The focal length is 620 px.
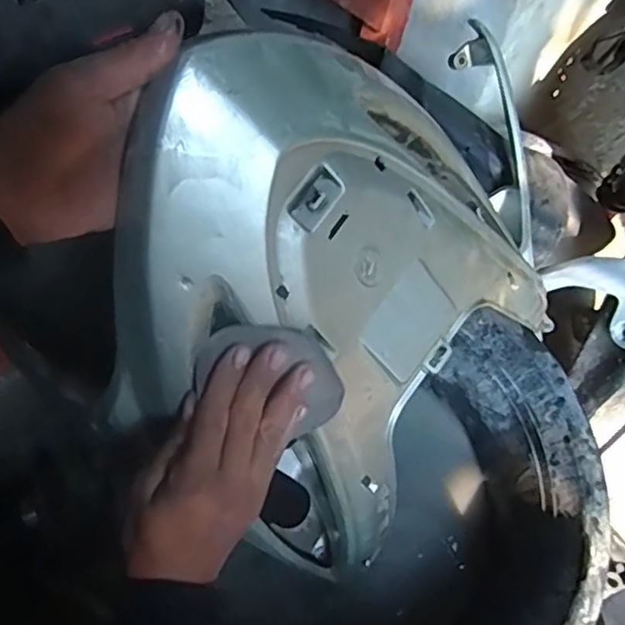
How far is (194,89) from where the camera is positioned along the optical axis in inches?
11.37

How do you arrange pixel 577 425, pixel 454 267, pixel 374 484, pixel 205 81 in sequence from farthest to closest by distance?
pixel 577 425
pixel 374 484
pixel 454 267
pixel 205 81

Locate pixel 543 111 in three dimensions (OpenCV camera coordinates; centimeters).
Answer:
(45.4, -39.5, 119.2)

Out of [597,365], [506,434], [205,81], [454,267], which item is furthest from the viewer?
[597,365]

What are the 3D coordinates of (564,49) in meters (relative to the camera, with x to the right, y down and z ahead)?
(0.453, -0.474, 1.090)

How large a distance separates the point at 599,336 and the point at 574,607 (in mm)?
374

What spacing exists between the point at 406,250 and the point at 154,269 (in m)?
0.163

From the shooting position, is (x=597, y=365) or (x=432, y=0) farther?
(x=432, y=0)

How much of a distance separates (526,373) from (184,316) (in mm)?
434

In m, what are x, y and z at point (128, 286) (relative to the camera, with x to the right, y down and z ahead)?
(-0.104, -0.015, 0.352)

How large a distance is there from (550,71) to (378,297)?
0.944 m

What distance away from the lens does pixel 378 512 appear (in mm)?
518

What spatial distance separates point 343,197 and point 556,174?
0.584 metres

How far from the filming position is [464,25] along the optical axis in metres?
0.923

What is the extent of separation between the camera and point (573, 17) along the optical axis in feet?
3.314

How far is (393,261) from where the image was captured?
394 mm

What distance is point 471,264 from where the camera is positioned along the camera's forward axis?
0.455m

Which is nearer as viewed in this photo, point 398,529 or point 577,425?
point 577,425

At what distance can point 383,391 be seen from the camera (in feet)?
1.445

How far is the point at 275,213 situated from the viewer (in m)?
0.327

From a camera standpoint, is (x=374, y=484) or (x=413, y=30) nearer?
(x=374, y=484)

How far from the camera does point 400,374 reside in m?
0.433

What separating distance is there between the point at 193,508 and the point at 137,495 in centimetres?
3.6
